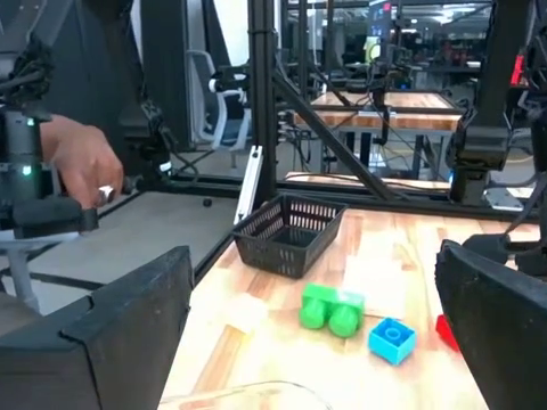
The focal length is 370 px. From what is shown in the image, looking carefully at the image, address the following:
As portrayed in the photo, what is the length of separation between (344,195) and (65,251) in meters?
2.215

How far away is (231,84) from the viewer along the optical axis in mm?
1730

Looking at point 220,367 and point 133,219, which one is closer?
point 220,367

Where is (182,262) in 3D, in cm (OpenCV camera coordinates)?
(-2.3, 1.5, 9.5)

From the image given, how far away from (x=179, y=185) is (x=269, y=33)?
0.348 m

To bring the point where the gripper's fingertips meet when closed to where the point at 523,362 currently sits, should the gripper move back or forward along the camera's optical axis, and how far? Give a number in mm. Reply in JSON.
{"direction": "back", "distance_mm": 39}

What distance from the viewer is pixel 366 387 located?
0.314 m

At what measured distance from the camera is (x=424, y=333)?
372 millimetres

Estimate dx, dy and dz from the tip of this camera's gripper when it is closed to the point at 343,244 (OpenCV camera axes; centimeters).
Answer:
(9.1, 4.1, 44.0)

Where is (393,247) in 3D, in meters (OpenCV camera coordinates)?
(0.175, 0.062, 0.534)

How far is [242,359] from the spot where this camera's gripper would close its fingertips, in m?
0.274

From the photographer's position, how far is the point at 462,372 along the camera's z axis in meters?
0.324

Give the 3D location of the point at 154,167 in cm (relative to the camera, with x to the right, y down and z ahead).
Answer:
(-24.1, -7.6, 75.9)

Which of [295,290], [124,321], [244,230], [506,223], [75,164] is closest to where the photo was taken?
[124,321]

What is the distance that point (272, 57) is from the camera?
2.007 ft

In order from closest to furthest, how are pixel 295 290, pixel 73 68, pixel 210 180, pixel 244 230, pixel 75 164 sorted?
pixel 75 164, pixel 295 290, pixel 244 230, pixel 210 180, pixel 73 68

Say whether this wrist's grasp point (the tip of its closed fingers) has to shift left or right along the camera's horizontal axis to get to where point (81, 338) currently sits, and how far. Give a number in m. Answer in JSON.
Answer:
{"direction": "left", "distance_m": 0.044}

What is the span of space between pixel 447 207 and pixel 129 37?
2.022 feet

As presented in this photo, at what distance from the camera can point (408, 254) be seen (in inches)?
20.29

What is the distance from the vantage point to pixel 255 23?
1.947ft

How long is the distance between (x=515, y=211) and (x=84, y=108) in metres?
3.025

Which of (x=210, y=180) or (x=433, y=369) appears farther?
(x=210, y=180)

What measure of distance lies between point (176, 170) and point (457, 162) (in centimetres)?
55.2

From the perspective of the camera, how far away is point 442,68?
385.8cm

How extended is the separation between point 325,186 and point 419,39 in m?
3.773

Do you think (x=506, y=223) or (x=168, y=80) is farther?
(x=168, y=80)

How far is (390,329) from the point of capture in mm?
346
